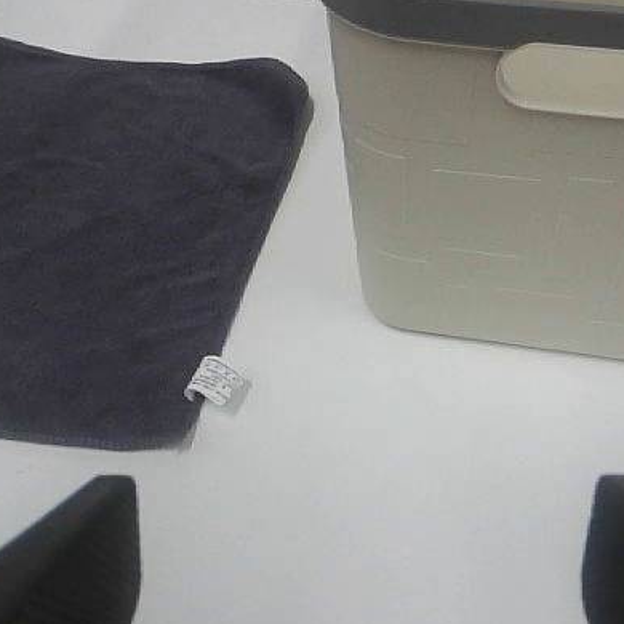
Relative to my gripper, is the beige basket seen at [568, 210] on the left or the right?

Right.

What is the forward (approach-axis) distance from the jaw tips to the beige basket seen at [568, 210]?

0.230m.

